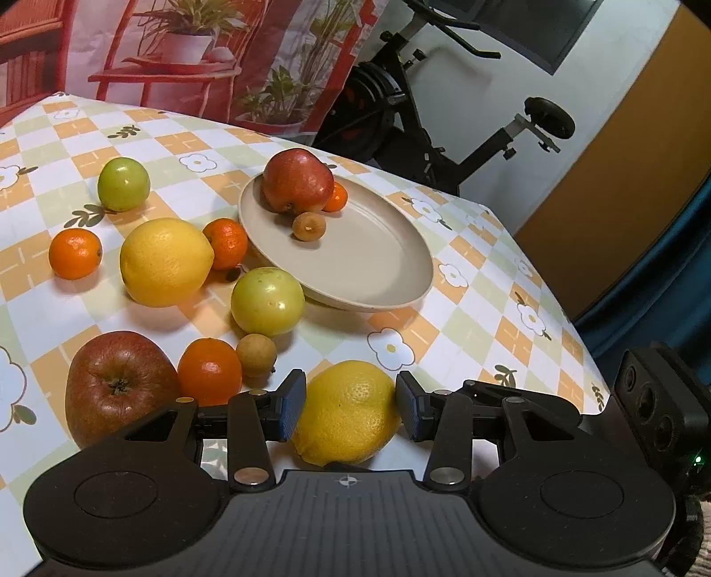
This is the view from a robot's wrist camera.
Guess how far the green apple at (267, 302) is from the lens. Answer in cm.
Answer: 19.7 cm
Is the small brown fruit at (308, 227) at less than 40 cm from the camera?
Answer: yes
Where along the depth axis is the plate at (378, 266), counting from the camera in cm?
Answer: 32.2 cm
Find the real distance, not the image one, between the checked tablecloth at (480, 320) and the plate at (378, 266). Answer in cm.
Answer: 13.1 cm
For this image, determine the depth of the dark red apple at (118, 389). Answer in cm.
Answer: 10.8 cm
In this picture, how far from the camera is the checked tablecloth at (480, 320) in cm?
Answer: 34.8 cm
